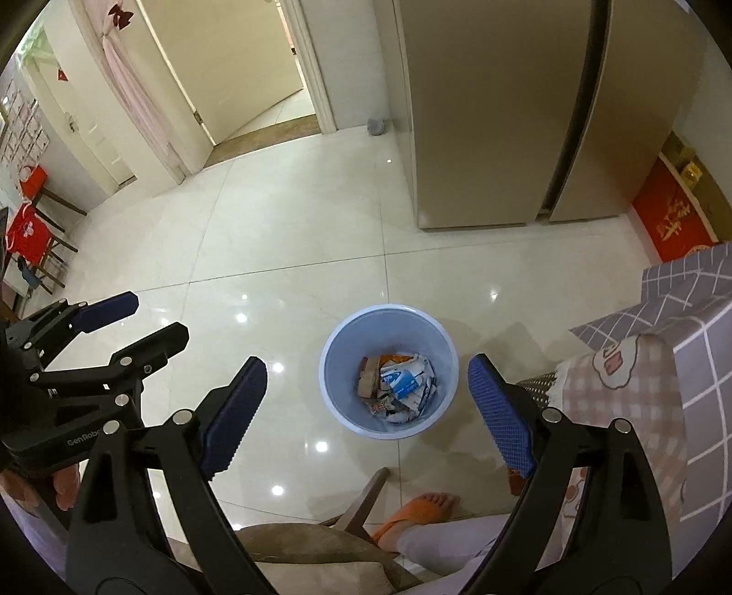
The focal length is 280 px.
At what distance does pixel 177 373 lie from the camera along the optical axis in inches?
31.85

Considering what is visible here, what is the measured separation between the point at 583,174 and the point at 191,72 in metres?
1.994

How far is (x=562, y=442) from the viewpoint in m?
0.056

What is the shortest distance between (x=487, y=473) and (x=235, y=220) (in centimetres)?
126.9

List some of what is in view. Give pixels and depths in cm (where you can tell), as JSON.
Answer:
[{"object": "checked cloth", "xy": [695, 319]}, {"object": "glossy tile floor", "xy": [292, 238], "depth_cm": 98.7}]

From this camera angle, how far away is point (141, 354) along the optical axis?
0.107 meters

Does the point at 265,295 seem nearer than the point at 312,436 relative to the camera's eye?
No

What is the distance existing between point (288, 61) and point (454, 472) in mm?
2320

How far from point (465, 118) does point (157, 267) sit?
4.492 ft

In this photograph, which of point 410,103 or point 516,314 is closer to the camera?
point 410,103

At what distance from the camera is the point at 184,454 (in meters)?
0.052

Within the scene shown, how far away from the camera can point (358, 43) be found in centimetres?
87.9

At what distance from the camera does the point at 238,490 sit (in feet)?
1.985

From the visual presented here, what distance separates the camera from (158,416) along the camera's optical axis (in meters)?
0.741

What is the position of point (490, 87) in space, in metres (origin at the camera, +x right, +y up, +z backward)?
(0.256, 0.406, -0.444)

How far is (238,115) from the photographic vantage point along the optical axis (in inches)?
58.95

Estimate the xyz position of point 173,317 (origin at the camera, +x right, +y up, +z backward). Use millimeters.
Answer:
(-772, -140, -924)

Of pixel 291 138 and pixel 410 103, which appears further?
pixel 291 138
